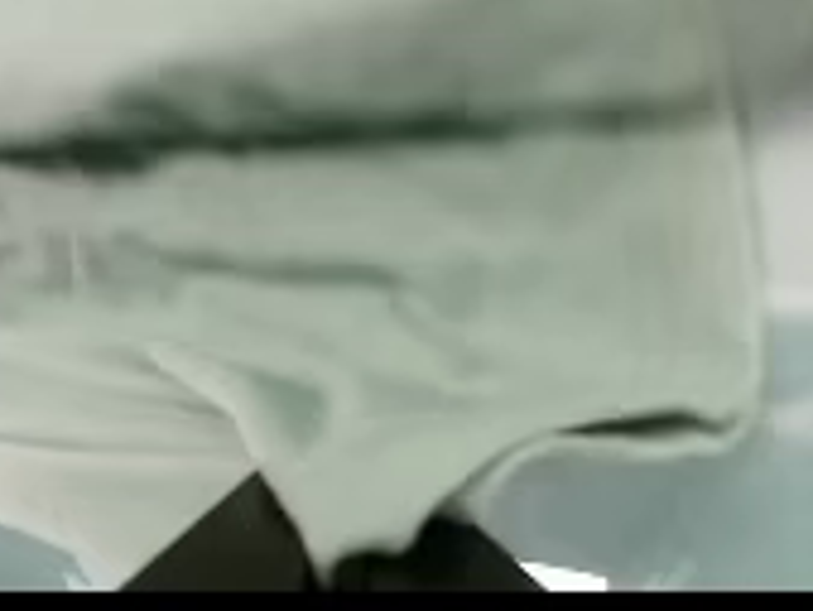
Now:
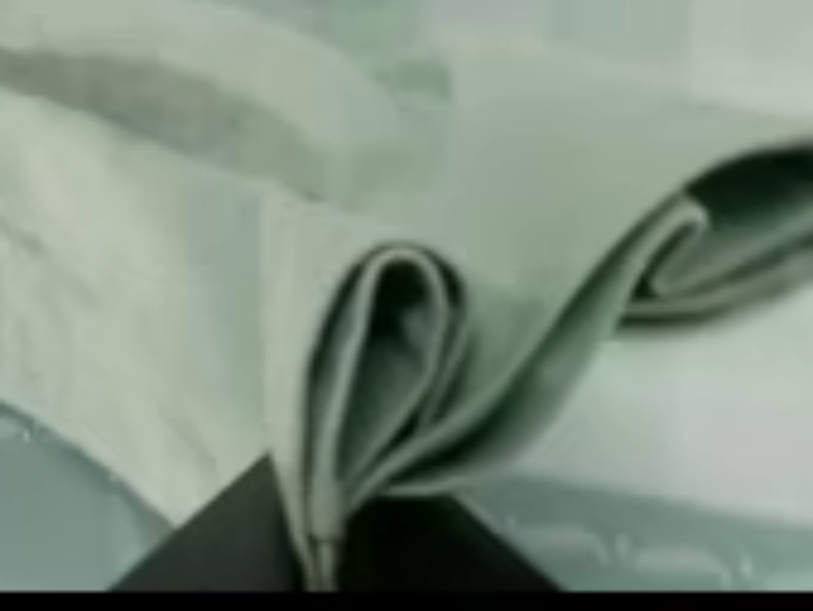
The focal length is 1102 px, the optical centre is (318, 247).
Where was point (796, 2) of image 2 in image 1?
out of view
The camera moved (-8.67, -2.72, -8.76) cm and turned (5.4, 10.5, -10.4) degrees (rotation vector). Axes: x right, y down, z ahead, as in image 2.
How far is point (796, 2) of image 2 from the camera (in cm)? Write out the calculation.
Match in image 1: out of view, so can't triangulate
Depth ≈ 27.8 cm
